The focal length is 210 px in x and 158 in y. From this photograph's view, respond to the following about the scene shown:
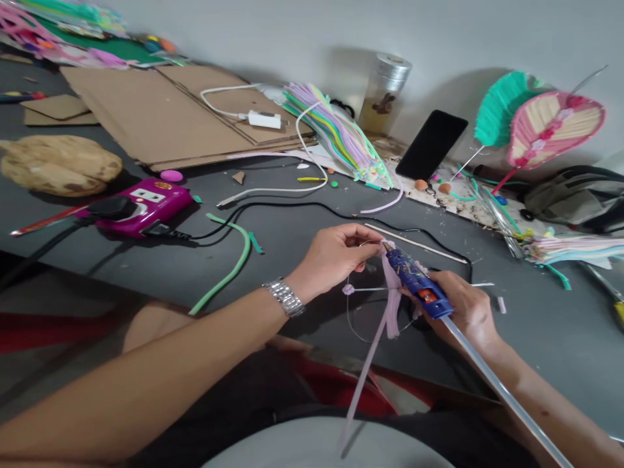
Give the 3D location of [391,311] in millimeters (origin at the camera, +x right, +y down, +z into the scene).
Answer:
(102, 131, 255)

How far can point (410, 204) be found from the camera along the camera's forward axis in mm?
386

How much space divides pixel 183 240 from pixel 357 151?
326 mm

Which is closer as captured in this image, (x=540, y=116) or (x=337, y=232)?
(x=337, y=232)

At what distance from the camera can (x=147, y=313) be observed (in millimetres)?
324

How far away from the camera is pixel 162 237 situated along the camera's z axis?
311 mm

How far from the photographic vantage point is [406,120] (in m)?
0.462

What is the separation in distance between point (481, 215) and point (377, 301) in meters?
0.329

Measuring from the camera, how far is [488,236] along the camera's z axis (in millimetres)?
358

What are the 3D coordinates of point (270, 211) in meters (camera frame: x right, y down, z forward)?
(-0.060, -0.048, 0.358)

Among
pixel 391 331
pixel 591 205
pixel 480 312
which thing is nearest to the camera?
pixel 480 312

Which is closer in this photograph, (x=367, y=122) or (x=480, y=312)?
(x=480, y=312)

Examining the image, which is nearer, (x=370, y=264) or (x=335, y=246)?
(x=335, y=246)

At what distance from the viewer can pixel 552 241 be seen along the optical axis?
302mm

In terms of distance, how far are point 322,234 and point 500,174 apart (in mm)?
499

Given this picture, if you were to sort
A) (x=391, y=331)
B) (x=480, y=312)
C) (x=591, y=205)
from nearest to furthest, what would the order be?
(x=480, y=312), (x=391, y=331), (x=591, y=205)

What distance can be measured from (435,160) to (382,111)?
0.637 feet

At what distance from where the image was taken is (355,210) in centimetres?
36.7

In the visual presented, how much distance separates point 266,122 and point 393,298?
463 mm

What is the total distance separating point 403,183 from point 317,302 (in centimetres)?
34.3

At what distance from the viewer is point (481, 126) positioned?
0.347 metres

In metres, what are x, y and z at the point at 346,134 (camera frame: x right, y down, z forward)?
(0.067, -0.244, 0.385)

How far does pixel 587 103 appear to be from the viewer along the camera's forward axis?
0.266 m
